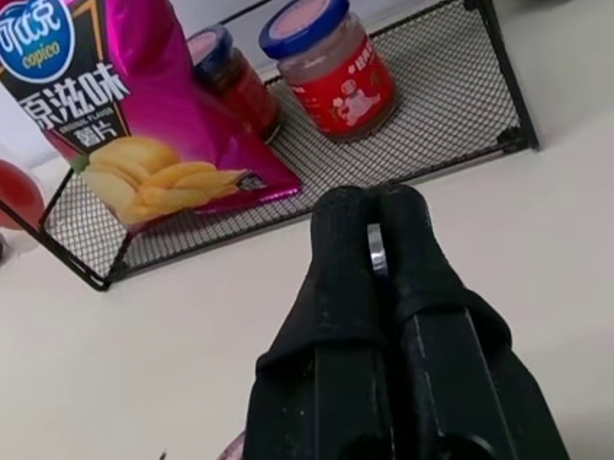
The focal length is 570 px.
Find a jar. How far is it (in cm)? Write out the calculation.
Position in the image: (317, 41)
Edge pixels: (292, 3), (375, 127)
Size in the image = √((375 − 292)² + (127 − 3)²) = 149 px
Actual size ≈ 9.4 cm
Distance from the camera = focal length × actual size ÷ size in the image = 570 × 9.4 ÷ 149 = 36.0 cm
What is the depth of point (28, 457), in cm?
32.6
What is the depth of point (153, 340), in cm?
34.3
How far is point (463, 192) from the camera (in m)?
0.295
